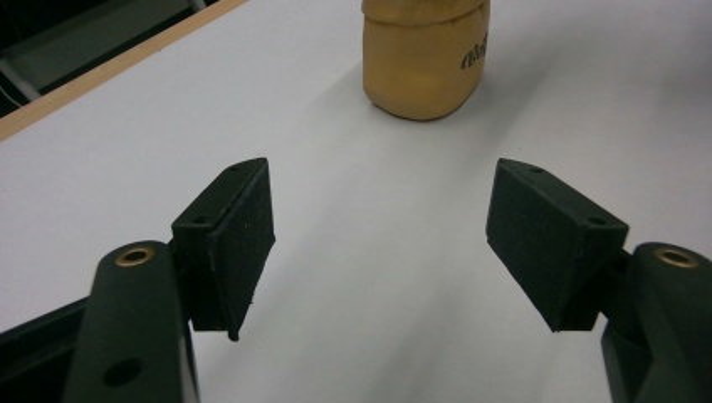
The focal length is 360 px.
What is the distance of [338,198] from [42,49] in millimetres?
1668

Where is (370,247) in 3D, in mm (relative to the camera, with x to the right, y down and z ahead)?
(8, 23, 176)

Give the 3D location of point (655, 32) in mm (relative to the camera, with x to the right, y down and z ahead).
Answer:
(212, -118, 254)

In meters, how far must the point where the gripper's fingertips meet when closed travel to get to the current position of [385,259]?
0.062

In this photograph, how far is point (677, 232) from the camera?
0.156 meters

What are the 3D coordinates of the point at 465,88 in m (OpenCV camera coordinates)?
(0.068, -0.068, 0.220)

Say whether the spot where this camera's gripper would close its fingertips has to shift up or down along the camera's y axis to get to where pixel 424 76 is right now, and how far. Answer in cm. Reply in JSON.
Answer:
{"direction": "up", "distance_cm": 7.7}

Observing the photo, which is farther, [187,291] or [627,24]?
[627,24]

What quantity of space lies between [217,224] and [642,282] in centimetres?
8.2

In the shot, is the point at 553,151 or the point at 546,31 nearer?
the point at 553,151

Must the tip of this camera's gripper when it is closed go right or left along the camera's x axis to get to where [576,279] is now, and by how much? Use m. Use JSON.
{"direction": "right", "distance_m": 0.037}

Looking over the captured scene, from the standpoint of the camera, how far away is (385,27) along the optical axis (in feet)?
0.644

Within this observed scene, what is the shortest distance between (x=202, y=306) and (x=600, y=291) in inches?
3.36

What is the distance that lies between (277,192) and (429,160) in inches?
3.48

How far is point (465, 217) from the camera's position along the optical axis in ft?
0.585

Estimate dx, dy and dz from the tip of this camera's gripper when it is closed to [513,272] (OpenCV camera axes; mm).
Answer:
(33, 13, -13)

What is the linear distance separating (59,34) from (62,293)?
63.77 inches

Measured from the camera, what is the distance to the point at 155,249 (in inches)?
2.94

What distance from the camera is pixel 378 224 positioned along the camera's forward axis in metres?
0.184

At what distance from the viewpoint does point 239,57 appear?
0.325 meters

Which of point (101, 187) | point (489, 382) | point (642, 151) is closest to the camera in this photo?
point (489, 382)

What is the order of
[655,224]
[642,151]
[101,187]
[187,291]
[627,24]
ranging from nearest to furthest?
[187,291]
[655,224]
[642,151]
[101,187]
[627,24]

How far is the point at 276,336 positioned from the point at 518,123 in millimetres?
178

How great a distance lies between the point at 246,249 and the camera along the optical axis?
8.9cm

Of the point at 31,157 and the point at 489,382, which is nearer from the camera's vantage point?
the point at 489,382

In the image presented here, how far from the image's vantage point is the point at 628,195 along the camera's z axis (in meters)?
0.172

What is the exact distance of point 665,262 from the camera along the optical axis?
0.069 metres
